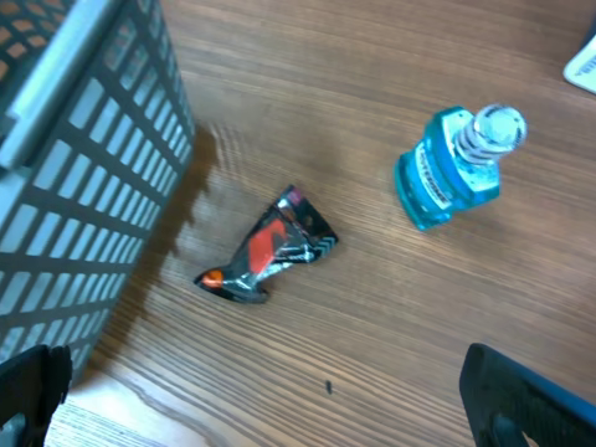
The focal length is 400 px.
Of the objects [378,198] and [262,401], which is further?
[378,198]

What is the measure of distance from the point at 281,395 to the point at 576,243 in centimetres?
33.0

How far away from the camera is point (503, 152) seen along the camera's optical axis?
262 mm

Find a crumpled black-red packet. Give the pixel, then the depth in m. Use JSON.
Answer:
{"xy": [267, 248], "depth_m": 0.391}

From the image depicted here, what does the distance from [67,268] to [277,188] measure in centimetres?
23.3

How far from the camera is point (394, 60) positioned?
0.459 m

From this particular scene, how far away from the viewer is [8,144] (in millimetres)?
145

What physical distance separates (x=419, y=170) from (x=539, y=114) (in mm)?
189

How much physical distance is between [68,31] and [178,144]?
19.6 cm

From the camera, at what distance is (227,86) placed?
454mm

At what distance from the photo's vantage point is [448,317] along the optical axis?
41.0cm

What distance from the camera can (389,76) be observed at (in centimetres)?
45.5

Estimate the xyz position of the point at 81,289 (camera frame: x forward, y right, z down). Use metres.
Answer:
(0.284, -0.161, 0.049)

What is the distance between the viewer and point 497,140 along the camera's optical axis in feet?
0.851

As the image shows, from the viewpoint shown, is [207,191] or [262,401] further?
[207,191]

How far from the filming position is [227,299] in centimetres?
41.1

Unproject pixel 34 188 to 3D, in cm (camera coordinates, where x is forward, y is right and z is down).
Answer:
(18.5, -12.9, -1.7)

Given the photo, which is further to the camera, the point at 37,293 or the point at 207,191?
the point at 207,191
